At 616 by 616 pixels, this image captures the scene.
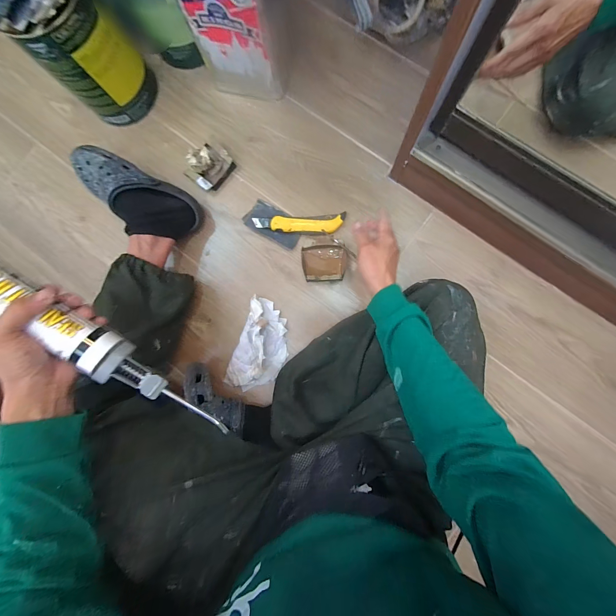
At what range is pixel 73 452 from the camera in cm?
31.1

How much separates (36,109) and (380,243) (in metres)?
0.82

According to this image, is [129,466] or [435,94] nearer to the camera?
[435,94]

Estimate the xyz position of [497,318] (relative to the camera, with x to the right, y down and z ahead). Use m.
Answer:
(0.369, 0.021, 0.552)

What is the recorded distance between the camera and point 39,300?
11.09 inches

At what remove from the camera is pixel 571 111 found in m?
0.49

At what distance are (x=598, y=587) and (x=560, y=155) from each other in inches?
27.71

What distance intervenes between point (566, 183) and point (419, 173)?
212 mm

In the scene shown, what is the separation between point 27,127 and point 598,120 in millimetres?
1139

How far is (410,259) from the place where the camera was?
0.56 meters

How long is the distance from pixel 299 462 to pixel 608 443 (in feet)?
1.94

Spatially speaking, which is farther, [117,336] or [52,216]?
[52,216]

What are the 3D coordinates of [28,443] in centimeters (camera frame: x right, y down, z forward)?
(-28.6, 13.8, 29.2)

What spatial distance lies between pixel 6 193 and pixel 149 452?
0.69 meters

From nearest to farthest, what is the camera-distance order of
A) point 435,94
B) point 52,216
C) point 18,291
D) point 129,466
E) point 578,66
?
point 18,291
point 435,94
point 129,466
point 578,66
point 52,216

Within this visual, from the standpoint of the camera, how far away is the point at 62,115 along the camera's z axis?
24.85 inches

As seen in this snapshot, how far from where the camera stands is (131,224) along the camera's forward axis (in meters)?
0.54

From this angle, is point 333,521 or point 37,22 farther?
point 37,22

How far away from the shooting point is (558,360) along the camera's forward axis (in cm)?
54.9

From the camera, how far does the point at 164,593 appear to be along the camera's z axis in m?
0.35

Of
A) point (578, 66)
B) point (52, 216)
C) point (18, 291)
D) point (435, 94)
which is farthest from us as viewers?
point (52, 216)

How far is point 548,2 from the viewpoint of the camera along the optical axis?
0.43 meters

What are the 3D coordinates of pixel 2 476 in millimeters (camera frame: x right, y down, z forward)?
(-298, 164, 279)
